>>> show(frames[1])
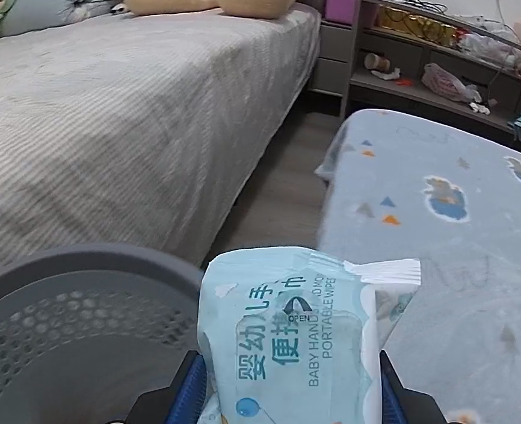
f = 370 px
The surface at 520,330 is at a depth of 9.2 inches.
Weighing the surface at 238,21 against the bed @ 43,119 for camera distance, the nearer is the bed @ 43,119.
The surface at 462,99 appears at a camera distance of 45.6 inches.
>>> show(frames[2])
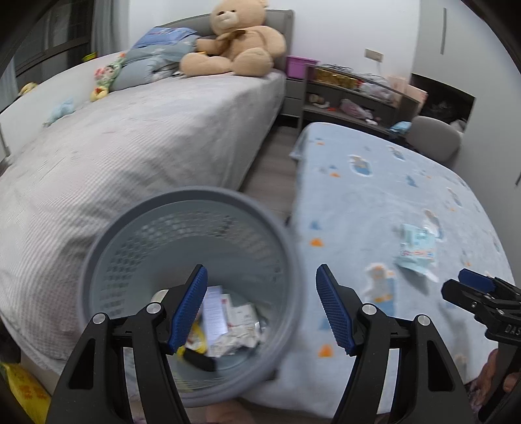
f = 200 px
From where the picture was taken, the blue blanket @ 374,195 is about 12.8 inches away.
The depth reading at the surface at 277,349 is 5.3 inches.
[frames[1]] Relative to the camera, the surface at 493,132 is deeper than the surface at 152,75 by 25.7 inches.
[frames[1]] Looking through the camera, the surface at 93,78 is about 17.7 inches away.
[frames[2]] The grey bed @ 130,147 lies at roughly 10.9 inches from the camera.
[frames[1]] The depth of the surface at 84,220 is 14.3 inches.
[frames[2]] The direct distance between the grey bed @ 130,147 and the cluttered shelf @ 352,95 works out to 61.5 inches.
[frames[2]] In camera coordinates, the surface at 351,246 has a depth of 9.7 inches.
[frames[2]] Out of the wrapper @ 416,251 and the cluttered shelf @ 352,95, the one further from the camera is the cluttered shelf.
